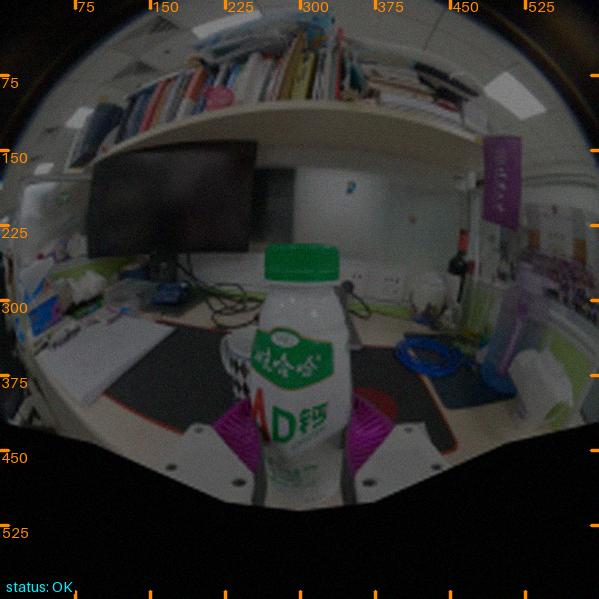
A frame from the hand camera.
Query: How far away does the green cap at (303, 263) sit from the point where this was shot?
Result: 0.096 m
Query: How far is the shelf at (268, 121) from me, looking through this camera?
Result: 0.413 m
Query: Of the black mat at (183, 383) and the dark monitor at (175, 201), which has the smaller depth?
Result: The black mat
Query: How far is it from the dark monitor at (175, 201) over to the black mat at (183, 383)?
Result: 0.494 m
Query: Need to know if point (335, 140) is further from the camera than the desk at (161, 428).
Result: Yep
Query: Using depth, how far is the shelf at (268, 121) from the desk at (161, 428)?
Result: 0.605 m
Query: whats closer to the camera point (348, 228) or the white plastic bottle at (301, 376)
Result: The white plastic bottle at (301, 376)
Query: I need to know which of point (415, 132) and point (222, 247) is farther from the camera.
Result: Point (222, 247)
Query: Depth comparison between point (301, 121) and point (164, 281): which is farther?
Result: Point (164, 281)
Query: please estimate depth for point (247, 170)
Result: 0.561 m
